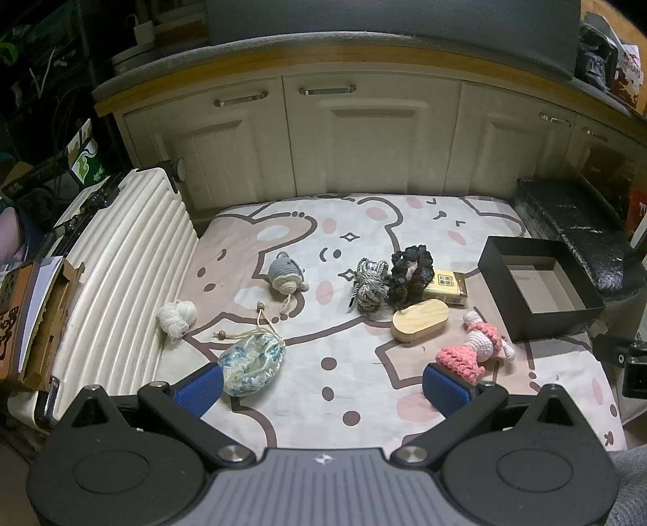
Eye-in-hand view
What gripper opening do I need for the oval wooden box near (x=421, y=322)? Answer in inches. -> 2 inches
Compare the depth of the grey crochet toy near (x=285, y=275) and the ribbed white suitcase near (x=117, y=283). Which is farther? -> the grey crochet toy
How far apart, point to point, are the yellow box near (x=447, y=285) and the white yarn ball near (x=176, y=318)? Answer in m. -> 0.43 meters
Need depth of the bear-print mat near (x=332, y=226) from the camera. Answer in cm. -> 59 centimeters
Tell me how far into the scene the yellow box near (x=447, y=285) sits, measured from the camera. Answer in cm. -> 45 centimeters
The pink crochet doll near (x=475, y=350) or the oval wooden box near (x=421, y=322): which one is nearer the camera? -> the pink crochet doll
